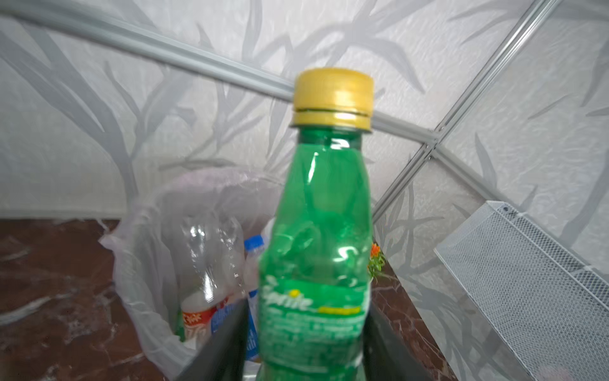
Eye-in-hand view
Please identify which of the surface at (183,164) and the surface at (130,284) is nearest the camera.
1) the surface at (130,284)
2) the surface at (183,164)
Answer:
1
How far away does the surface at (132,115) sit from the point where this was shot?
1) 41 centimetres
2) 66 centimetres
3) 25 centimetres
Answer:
1
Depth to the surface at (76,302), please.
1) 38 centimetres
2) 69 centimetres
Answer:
1
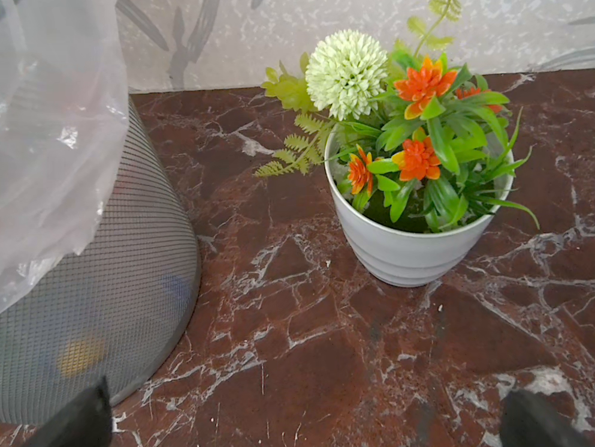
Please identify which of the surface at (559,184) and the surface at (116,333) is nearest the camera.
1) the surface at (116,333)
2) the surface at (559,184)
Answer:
1
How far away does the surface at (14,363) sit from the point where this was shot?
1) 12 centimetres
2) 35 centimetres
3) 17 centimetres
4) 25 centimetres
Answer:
4
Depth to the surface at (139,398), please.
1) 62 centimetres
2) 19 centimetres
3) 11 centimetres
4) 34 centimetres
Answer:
4
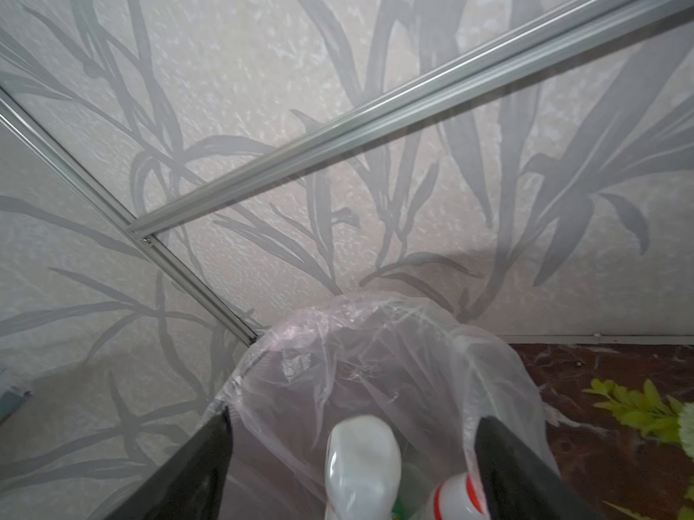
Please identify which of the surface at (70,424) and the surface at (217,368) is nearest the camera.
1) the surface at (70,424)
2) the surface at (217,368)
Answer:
1
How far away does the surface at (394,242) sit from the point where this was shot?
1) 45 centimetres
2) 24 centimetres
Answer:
1
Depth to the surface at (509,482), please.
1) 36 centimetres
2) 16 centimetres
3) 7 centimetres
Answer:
3
